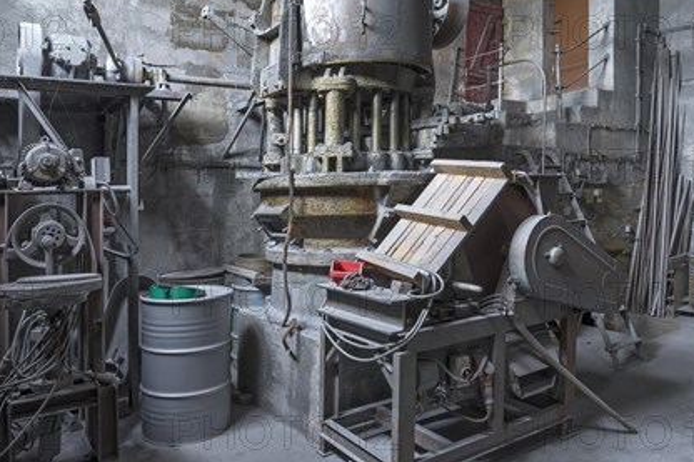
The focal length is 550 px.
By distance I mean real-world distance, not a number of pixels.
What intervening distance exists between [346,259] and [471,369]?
0.97m

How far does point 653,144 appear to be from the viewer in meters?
6.67

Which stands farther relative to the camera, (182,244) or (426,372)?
(182,244)

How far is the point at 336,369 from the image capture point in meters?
3.06

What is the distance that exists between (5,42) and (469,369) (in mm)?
4281

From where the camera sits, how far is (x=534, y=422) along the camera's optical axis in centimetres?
309

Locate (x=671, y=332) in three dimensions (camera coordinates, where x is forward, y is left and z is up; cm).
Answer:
(566, -325, -102)

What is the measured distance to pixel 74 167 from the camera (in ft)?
10.7

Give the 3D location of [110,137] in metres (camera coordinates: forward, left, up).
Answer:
(4.56, 1.98, 0.78)

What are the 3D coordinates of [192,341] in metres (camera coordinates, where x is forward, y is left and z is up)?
(3.16, 0.88, -0.63)

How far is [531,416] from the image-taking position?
311 centimetres

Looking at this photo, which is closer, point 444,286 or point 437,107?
point 444,286

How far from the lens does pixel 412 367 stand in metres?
2.54

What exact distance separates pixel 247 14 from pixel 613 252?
4.76 m

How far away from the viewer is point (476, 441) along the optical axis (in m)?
2.80

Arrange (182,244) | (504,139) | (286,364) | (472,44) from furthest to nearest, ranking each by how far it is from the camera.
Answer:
(472,44)
(504,139)
(182,244)
(286,364)

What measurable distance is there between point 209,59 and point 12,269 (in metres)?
2.56

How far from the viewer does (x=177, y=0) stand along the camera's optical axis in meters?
5.09

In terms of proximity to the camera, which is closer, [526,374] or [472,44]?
[526,374]

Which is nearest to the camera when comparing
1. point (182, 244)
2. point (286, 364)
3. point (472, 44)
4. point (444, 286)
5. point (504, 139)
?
point (444, 286)

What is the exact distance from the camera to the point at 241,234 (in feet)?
17.7

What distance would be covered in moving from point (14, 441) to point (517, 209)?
271cm

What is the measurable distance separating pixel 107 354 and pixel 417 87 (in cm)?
289
